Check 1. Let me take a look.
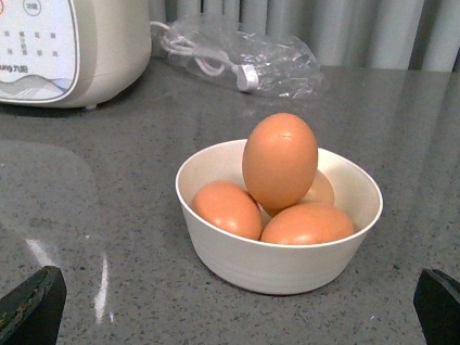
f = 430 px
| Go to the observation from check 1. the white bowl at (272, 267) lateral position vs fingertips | 30 millimetres to the right. |
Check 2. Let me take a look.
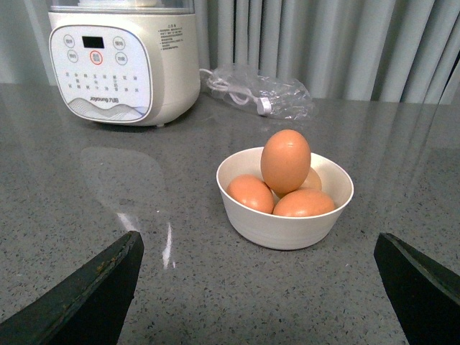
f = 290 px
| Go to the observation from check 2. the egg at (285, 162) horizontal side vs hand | Right. |
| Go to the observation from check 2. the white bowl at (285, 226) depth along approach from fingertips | 87 millimetres. |
